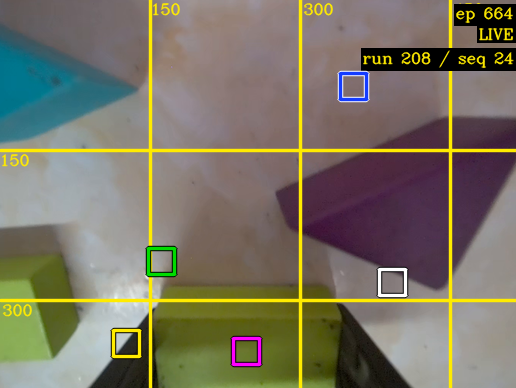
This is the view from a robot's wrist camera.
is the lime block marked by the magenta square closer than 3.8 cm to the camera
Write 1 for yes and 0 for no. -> 0
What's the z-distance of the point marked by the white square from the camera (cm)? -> Around 10.3 cm
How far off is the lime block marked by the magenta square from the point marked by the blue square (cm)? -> Around 8.5 cm
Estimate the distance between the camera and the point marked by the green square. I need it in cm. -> Around 9.4 cm
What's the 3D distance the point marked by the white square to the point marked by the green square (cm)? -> Around 8.7 cm
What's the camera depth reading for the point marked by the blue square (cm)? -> Around 8.3 cm
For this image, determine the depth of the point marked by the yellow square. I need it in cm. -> Around 7.8 cm
